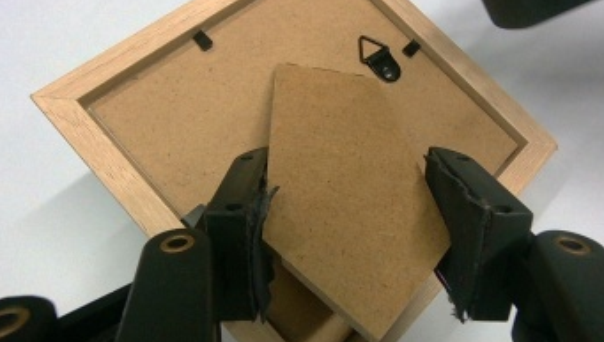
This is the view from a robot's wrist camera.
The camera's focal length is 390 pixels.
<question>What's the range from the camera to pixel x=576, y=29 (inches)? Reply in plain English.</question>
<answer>Pixel x=576, y=29 sits 7.6 inches from the camera.</answer>
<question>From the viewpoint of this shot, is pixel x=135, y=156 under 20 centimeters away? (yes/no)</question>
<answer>Yes</answer>
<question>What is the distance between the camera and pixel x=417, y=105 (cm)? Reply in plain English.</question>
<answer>The camera sees pixel x=417, y=105 at a depth of 12.4 centimeters.</answer>
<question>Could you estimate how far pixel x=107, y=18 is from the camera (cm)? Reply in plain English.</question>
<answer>From the lens, pixel x=107, y=18 is about 23.1 centimeters away.</answer>
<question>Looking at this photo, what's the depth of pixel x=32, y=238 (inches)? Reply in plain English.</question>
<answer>In camera coordinates, pixel x=32, y=238 has a depth of 6.3 inches.</answer>
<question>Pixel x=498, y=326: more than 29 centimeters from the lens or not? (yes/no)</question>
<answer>No</answer>
